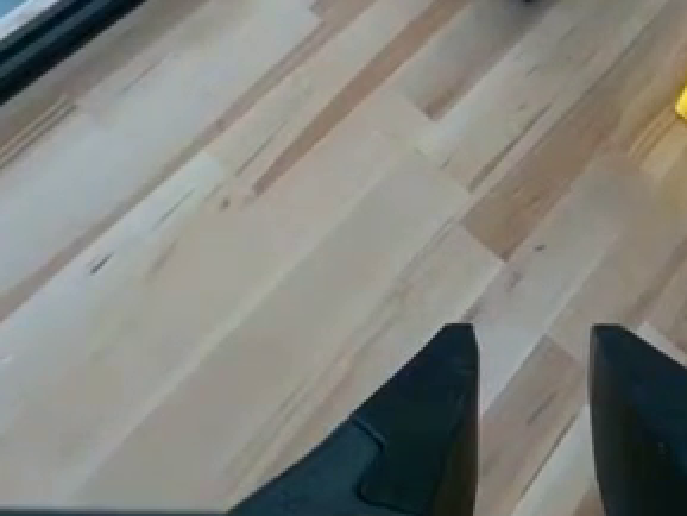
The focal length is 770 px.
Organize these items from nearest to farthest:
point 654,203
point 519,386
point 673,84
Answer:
point 519,386
point 654,203
point 673,84

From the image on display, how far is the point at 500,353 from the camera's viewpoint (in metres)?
0.44

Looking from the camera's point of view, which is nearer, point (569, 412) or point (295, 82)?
point (569, 412)

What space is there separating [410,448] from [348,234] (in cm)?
38.8

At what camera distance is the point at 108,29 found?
0.49 meters

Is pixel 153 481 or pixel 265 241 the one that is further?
pixel 265 241

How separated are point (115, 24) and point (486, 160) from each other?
240mm

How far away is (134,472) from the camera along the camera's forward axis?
406mm

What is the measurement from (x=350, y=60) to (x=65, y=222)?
0.634ft

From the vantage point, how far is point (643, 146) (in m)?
0.49

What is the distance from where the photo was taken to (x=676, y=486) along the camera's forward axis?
0.222 ft

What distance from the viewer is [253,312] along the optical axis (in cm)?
43.7

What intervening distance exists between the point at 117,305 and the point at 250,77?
158mm

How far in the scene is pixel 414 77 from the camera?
49.5 centimetres

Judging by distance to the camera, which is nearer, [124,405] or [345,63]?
[124,405]

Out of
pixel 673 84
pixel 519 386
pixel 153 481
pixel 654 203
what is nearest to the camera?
pixel 153 481

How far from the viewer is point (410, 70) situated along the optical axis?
49.6cm

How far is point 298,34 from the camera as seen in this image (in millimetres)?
497

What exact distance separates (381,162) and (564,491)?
219 millimetres

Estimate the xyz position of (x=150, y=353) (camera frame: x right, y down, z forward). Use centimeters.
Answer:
(-9.8, 4.9, 42.5)

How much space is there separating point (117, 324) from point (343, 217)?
0.13 meters

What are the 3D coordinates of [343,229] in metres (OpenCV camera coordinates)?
(0.002, -0.017, 0.457)

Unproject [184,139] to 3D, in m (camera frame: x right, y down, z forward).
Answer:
(-0.090, -0.070, 0.467)
